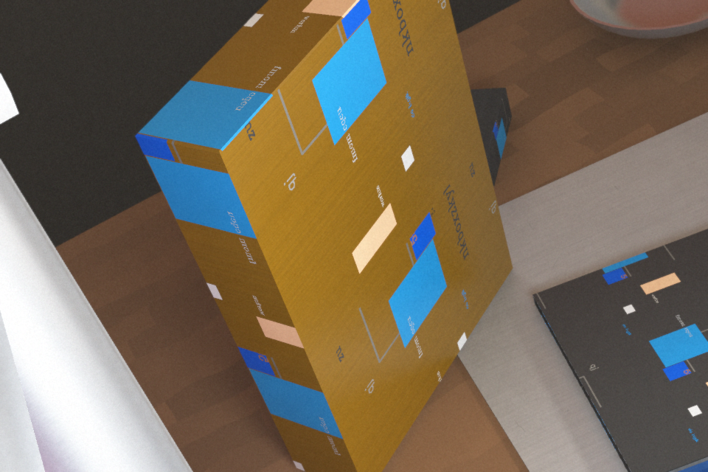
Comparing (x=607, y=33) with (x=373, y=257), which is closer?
(x=373, y=257)

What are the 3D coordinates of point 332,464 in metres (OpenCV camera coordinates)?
(-0.013, 0.135, 0.697)

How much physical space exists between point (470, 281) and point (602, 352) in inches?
3.74

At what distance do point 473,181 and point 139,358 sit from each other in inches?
11.06

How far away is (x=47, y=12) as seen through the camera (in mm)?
2686

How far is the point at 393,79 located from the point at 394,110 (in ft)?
0.057

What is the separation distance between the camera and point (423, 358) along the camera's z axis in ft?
2.380

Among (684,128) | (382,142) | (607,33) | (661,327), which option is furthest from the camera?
(607,33)

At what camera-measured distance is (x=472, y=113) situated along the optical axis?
2.348 ft

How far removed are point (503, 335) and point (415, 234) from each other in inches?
4.69

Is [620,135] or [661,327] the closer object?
[661,327]

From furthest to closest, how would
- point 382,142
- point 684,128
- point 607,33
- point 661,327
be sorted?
point 607,33, point 684,128, point 661,327, point 382,142

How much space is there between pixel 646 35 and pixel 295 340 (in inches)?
18.02

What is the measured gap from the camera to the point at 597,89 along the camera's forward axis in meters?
0.932

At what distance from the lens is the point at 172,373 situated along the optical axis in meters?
0.822

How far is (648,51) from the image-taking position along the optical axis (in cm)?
95.1

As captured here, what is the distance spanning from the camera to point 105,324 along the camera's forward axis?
2.882ft

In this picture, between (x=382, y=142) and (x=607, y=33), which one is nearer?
(x=382, y=142)

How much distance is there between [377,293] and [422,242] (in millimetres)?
51

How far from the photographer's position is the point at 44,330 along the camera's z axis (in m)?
0.398

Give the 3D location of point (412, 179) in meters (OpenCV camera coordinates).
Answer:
(0.034, -0.032, 0.672)

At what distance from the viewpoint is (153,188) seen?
207.8cm

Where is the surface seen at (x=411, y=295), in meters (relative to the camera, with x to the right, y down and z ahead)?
(0.034, 0.035, 0.697)
